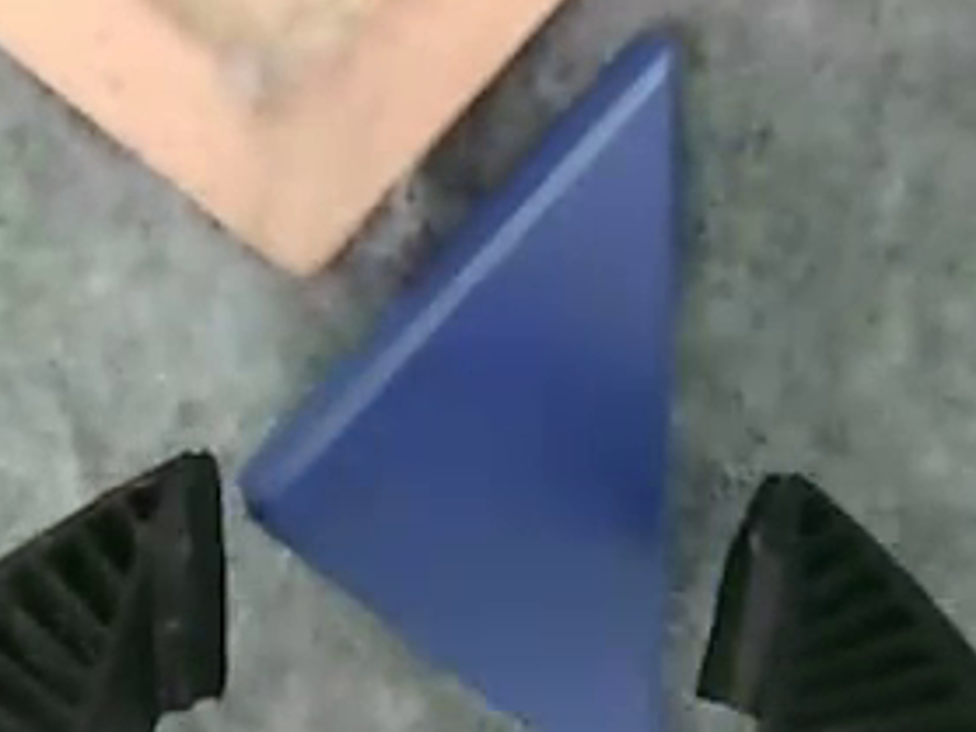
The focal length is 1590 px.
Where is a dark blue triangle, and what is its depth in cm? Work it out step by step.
Pixel: (508, 443)
Edge pixels: (293, 413), (671, 422)
Size in pixels = √((671 - 293)² + (422 - 413)²) = 378 px
Physical size ≈ 2.8 cm
Distance = focal length · physical size / size in pixels = 1590 · 2.8 / 378 = 11.8 cm
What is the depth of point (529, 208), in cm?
11.6
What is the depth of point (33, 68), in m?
0.12
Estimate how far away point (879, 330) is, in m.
0.13
